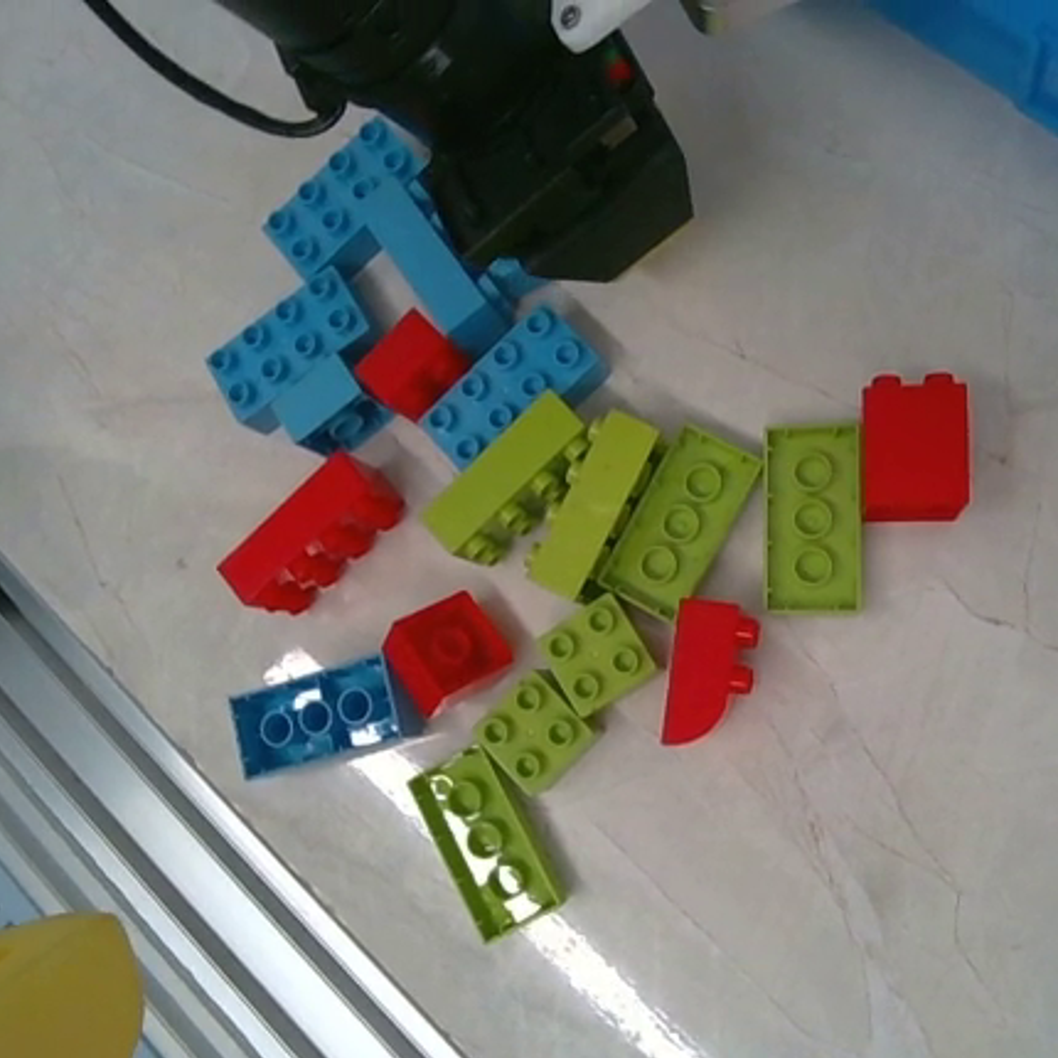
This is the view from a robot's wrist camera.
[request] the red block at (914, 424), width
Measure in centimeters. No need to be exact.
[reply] 3cm
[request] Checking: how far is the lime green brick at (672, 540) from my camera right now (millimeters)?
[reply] 332mm
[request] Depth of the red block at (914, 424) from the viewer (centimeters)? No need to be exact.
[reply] 30cm
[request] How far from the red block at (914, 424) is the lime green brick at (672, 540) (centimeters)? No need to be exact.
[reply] 9cm
